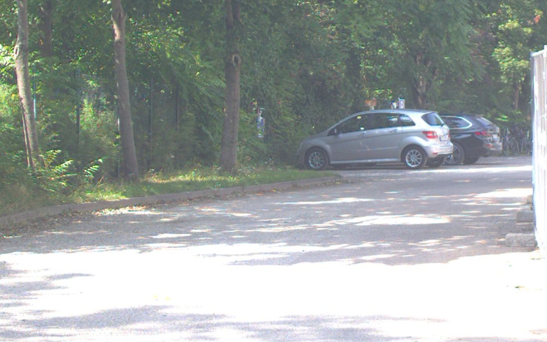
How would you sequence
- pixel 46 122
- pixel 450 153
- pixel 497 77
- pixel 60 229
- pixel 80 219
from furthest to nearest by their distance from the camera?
pixel 497 77 → pixel 450 153 → pixel 46 122 → pixel 80 219 → pixel 60 229

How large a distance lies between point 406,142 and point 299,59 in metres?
3.57

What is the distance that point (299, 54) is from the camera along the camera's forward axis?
4448 cm

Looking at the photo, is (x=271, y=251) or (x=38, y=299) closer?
(x=38, y=299)

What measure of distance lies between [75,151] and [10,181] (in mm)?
4913

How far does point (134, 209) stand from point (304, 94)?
23268 millimetres

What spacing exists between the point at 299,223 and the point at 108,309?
8451 millimetres

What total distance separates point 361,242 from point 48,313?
6570 millimetres

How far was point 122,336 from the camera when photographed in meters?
11.6

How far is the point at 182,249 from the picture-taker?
1812 centimetres

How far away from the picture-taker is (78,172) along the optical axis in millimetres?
27879

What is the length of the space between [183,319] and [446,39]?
41.1m

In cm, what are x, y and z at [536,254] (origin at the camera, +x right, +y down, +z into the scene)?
(263, 84, 1681)

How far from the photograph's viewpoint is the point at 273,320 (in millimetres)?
12413

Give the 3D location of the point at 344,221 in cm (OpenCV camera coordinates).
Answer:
(91, 64, 2155)

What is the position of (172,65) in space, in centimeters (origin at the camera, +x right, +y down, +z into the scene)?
(-233, -242, 3857)

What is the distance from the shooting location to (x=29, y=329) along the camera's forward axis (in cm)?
1188

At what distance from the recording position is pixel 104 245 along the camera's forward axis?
18.6 metres

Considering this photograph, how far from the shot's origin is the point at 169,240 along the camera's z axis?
63.3 ft

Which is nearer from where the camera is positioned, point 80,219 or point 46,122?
point 80,219

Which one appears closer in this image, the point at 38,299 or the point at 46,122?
the point at 38,299

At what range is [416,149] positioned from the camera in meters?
44.1

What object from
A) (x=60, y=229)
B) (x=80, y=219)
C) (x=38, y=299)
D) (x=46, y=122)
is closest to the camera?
(x=38, y=299)
